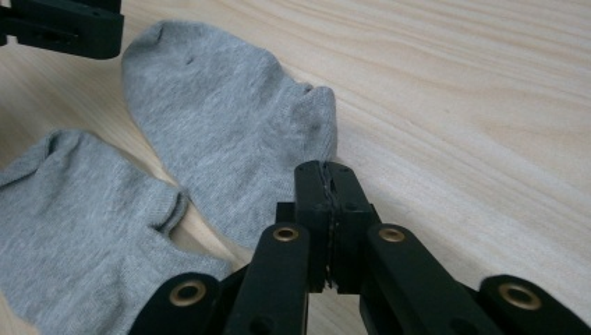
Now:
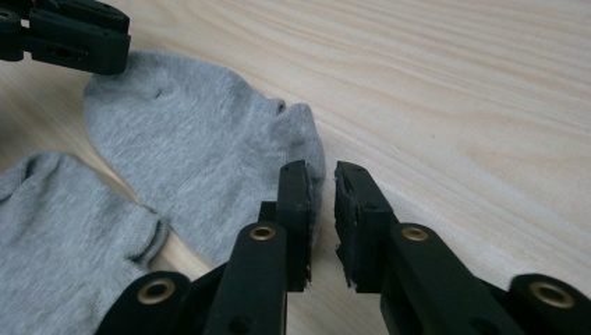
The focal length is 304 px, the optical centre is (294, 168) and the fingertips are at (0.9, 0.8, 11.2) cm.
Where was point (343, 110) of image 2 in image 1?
[357, 87]
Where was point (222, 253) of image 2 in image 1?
[232, 228]
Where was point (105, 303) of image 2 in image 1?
[129, 269]
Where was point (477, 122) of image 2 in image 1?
[492, 97]
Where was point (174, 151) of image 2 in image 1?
[200, 123]
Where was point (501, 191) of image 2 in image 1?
[514, 164]
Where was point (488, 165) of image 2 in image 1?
[502, 139]
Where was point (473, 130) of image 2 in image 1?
[487, 105]
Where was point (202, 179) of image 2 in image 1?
[223, 154]
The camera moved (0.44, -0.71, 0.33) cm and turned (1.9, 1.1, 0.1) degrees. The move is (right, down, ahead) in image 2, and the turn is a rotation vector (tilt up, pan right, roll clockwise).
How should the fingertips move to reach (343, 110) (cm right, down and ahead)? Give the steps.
Match in image 1: (357, 87)
Lens distortion: small
Without the rotation = (357, 87) rotated by (-1.9, -1.1, -0.1) degrees = (350, 98)
Parallax in y = 98 − 110 = -12 px
Pixels from centre = 98 − 168 = -70 px
Depth = (focal length × move down − pixels from centre × move ahead) / parallax = (304 × (-0.71) − (-70) × 0.33) / (-12) = (-215.84 − (-23.1)) / (-12) = -192.74 / (-12) = 16.1 cm
Right of the camera = (x − centre x) × depth / focal length = (343 − 294) × 16.1 / 304 = 2.6 cm
Down from the camera = (y − centre y) × depth / focal length = (110 − 168) × 16.1 / 304 = -3.1 cm
From the fingertips = (right, down, depth) − fingertips = (2.6, -3.1, 16.1) − (0.9, 0.8, 11.2) = (1.7, -3.9, 4.9) cm
If I closed now, would that point be between the fingertips? no
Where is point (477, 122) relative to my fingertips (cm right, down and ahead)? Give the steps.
Match in image 1: (492, 97)
Lens distortion: small
Without the rotation = (492, 97) rotated by (-1.9, -1.1, -0.1) degrees = (482, 108)
Parallax in y = 108 − 122 = -14 px
Pixels from centre = 108 − 168 = -60 px
Depth = (focal length × move down − pixels from centre × move ahead) / parallax = (304 × (-0.71) − (-60) × 0.33) / (-14) = (-215.84 − (-19.8)) / (-14) = -196.04 / (-14) = 14.0 cm
Right of the camera = (x − centre x) × depth / focal length = (477 − 294) × 14.0 / 304 = 8.4 cm
Down from the camera = (y − centre y) × depth / focal length = (122 − 168) × 14.0 / 304 = -2.1 cm
From the fingertips = (right, down, depth) − fingertips = (8.4, -2.1, 14.0) − (0.9, 0.8, 11.2) = (7.5, -2.9, 2.8) cm
If I closed now, would that point be between the fingertips? no
